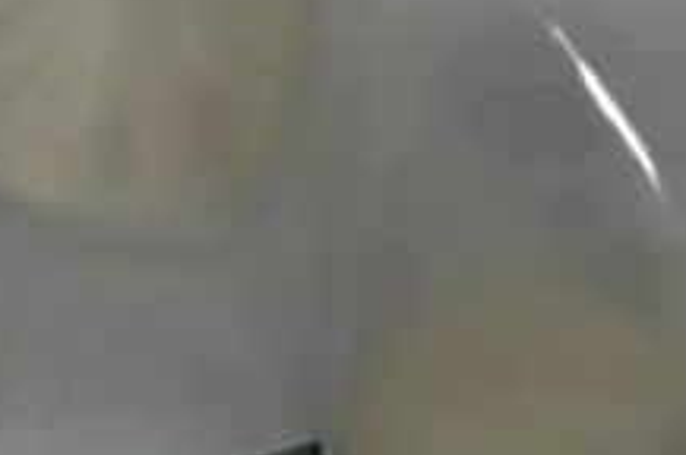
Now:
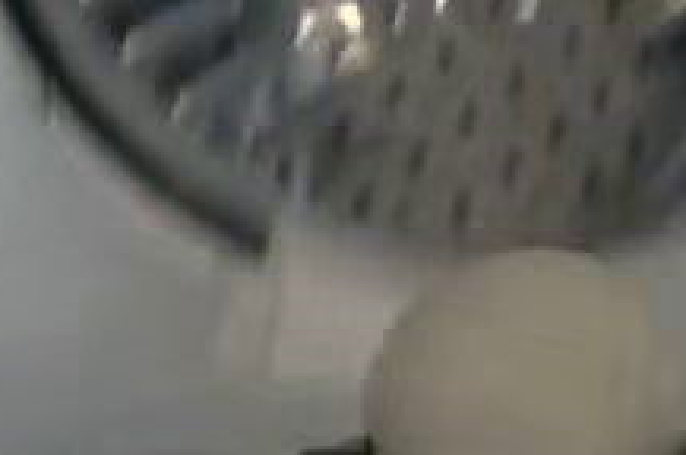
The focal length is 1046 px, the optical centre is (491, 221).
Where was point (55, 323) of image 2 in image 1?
out of view
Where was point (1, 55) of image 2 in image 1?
out of view
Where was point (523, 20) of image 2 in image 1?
out of view
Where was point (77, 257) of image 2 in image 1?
out of view
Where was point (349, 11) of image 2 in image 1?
out of view
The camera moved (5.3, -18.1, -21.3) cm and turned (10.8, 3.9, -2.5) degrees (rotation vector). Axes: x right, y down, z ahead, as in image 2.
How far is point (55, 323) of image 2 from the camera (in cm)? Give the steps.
Match in image 1: out of view, so can't triangulate
Depth by eye ≈ 44.0 cm
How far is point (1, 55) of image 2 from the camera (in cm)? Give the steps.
Match in image 1: out of view, so can't triangulate
Depth by eye ≈ 45.0 cm
